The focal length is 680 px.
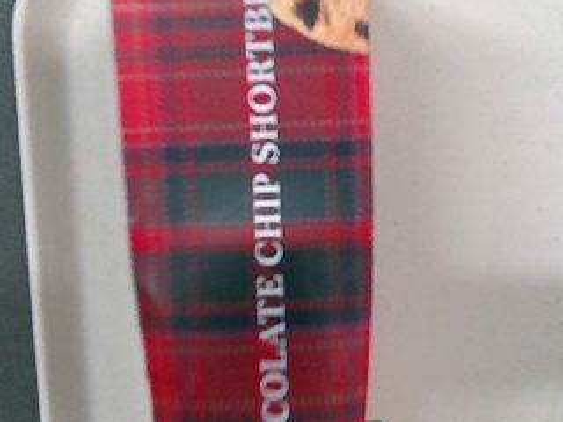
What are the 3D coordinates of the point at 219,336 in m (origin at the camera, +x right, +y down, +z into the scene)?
(-0.010, 0.020, 0.109)

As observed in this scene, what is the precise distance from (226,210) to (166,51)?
25 millimetres

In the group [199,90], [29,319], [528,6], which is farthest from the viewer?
[29,319]

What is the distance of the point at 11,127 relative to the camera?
194 millimetres

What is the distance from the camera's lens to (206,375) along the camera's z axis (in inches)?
4.32

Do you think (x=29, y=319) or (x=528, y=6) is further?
(x=29, y=319)

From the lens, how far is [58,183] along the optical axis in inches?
7.60

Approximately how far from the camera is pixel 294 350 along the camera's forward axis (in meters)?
0.108

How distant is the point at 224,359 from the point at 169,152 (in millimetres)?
34

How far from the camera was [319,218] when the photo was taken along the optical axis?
0.346ft

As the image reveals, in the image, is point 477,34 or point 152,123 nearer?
point 152,123

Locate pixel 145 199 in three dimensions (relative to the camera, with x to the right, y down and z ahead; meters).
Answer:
(-0.021, -0.002, 0.107)

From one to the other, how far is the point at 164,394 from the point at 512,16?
0.433ft

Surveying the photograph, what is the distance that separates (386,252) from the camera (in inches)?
7.39

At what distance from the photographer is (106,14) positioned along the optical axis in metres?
0.193

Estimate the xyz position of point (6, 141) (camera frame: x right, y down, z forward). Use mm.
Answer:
(-76, -19, 195)

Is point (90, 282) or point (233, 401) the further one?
point (90, 282)

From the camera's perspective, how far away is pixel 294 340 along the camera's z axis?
0.354ft

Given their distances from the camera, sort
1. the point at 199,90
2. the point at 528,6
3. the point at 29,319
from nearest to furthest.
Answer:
1. the point at 199,90
2. the point at 528,6
3. the point at 29,319

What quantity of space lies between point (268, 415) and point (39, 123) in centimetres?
11.7

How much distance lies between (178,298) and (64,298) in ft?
0.321

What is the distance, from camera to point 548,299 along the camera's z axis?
0.184 metres

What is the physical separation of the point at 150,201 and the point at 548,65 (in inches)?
4.79
